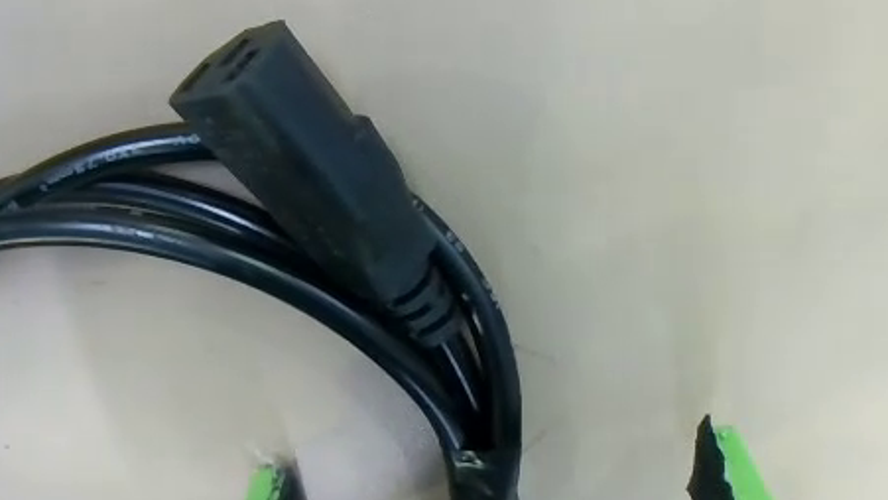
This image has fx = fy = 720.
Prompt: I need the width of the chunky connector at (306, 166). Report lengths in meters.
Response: Around 0.020 m, I'd say.

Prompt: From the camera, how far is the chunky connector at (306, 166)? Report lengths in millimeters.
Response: The camera is 94 mm from the chunky connector at (306, 166).

